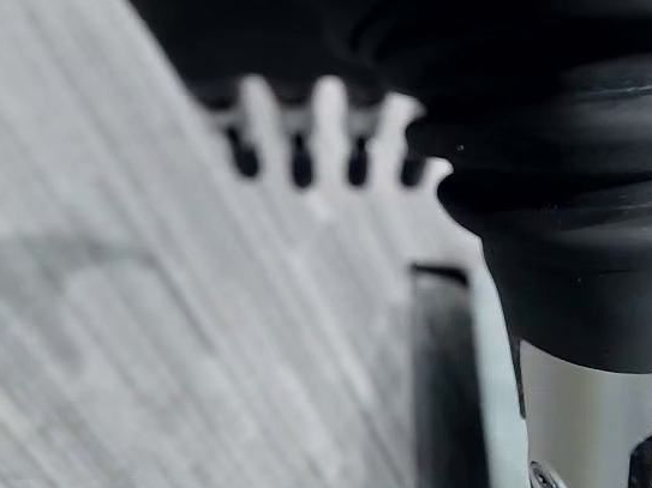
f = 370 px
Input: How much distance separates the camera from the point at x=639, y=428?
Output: 110 mm
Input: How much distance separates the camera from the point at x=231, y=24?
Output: 91 mm
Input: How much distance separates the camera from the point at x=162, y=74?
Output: 432 mm
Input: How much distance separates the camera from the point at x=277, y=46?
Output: 98 mm
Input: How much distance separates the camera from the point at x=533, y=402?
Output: 119 mm
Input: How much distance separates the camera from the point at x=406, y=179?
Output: 232 mm
